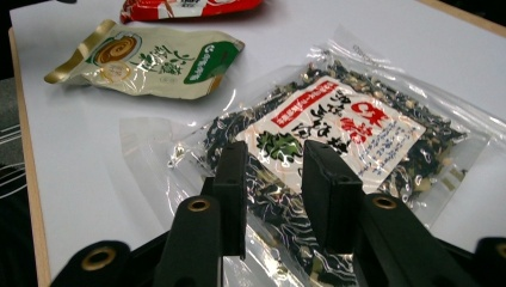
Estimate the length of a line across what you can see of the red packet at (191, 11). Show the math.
Actual size ≈ 14.8 cm
Edges: (121, 11), (232, 11)
Apparent size = 232 - 121 = 111 px
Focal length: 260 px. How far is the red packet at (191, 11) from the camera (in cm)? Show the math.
Depth = focal length · actual size / apparent size = 260 · 14.8 / 111 = 34.7 cm
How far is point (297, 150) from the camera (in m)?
0.193
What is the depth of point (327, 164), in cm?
8.4
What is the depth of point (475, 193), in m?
0.185
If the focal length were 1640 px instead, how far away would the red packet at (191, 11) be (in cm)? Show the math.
Depth = focal length · actual size / apparent size = 1640 · 14.8 / 111 = 218.7 cm
